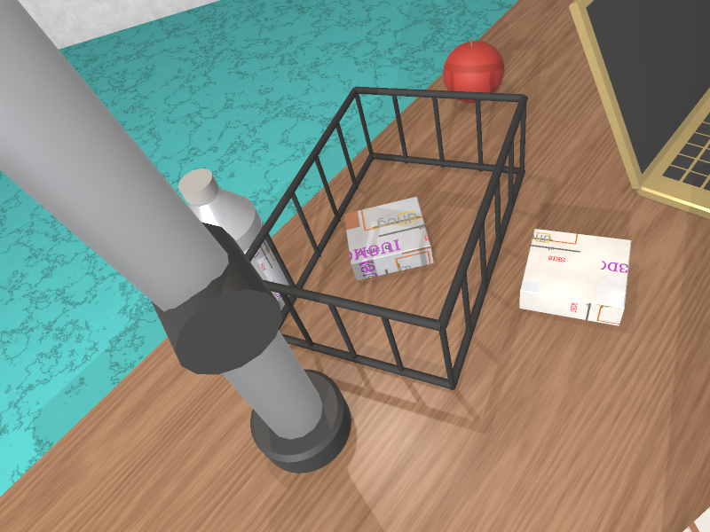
please estimate depth for the box at (387,238)
(Unit: centimetres) Number only. Answer: 53.3
depth of the spot at pixel (130,531)
(Unit: centimetres) Number only. Answer: 43.4
Taking the spot at pixel (445,428) as the closer one, how much farther is the spot at pixel (389,121) in centimetres? Number only. Answer: 136.3
Need depth of the spot at pixel (572,213) from the camera. (Unit: centimetres) Number only. Answer: 53.8
Distance of the spot at pixel (564,29) from the lens in centimetres? Number only. Answer: 74.3
Tell me the distance from the viewpoint to the spot at pixel (667,12). (Unit: centimetres) Number only. Answer: 51.6
